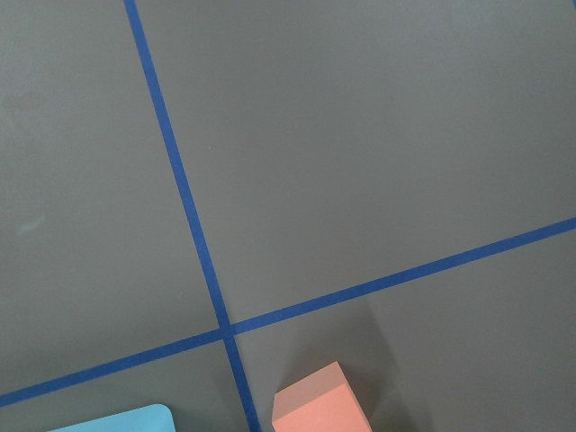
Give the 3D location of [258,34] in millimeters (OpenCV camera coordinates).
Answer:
(-27, -168, 383)

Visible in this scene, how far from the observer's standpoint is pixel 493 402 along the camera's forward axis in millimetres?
365

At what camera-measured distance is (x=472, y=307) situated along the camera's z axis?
0.370 metres

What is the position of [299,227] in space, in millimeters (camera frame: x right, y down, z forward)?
(10, 8, 374)

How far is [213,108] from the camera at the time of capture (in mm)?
379

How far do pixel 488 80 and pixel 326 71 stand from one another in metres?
0.149

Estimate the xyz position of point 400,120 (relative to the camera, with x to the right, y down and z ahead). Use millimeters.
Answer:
(102, -89, 379)

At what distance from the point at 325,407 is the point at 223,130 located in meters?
0.245

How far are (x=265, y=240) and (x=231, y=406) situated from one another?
14.8 centimetres

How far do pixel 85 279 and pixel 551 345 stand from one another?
0.417 metres

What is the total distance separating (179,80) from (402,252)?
0.836 ft

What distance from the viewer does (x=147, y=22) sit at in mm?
383

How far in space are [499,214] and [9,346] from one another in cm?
45.2

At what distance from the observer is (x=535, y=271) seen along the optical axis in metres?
0.373

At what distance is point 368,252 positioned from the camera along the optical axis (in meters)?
0.373

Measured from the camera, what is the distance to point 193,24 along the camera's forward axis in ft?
1.258

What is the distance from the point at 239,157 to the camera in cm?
37.7

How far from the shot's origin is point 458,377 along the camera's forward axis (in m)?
0.367
